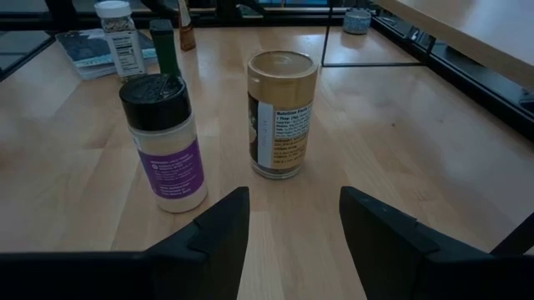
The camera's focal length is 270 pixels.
the tan cylindrical jar at pixel (282, 116) width, estimated: 5.5 cm.
the tan cylindrical jar at pixel (282, 116) length estimate: 12.2 cm.
farther item, the white shaker at pixel (165, 142) vs the tan cylindrical jar at pixel (282, 116): The tan cylindrical jar.
direct distance the tan cylindrical jar at pixel (282, 116)–the white shaker at pixel (165, 142): 9.5 cm.
